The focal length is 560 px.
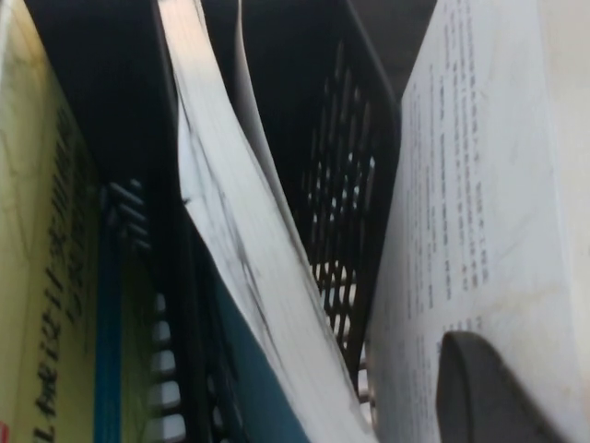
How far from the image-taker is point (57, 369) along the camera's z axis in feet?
0.615

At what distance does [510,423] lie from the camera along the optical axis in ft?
0.252

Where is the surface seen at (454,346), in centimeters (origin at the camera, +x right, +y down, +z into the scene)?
(3.0, 2.1, 10.3)

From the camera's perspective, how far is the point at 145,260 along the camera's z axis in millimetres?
374

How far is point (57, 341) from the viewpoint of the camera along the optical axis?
19.1cm

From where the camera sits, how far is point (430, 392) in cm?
14.7

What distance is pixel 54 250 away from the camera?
19.8 centimetres

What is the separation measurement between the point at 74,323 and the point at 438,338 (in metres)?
0.139

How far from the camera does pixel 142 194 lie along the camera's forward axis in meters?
0.321

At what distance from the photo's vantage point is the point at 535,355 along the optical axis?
0.087 meters

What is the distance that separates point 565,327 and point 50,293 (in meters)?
0.162

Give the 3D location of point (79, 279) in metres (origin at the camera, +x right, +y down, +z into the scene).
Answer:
(-0.085, 0.018, 0.227)

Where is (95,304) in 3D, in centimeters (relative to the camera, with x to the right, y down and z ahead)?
(-8.6, 3.1, 24.5)

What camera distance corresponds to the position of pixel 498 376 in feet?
0.296
